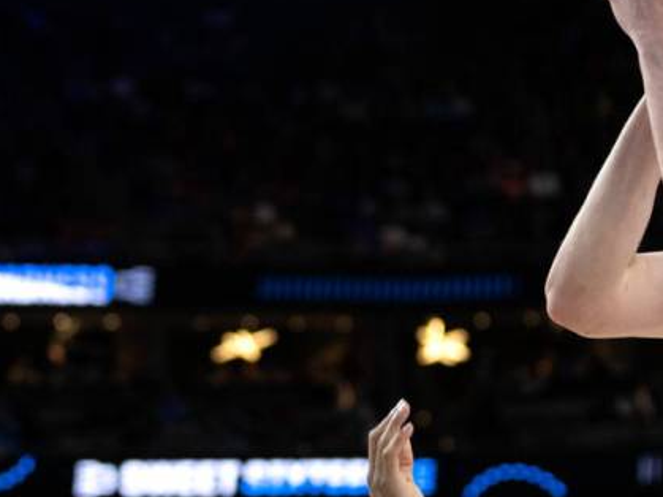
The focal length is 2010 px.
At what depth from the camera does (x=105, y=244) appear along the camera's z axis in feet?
88.7

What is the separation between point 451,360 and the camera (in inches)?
1210

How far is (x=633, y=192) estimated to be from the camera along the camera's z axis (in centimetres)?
381

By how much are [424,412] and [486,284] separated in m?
2.26

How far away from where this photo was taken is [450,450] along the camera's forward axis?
2781 centimetres

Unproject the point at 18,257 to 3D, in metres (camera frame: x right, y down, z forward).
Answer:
(-4.07, 0.12, 26.59)

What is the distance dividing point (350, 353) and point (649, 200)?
26.9m

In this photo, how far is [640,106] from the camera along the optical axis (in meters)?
3.93

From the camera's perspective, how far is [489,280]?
27349mm

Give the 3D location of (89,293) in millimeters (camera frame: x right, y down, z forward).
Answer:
(-3197, 603, 26932)

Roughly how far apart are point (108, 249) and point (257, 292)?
2091mm

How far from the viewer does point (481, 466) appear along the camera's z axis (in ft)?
91.9

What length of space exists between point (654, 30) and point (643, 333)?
834 millimetres

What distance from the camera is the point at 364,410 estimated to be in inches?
1117

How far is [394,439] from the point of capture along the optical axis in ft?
12.7

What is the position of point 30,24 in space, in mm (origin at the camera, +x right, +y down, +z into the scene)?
(-4778, -3559, 32721)
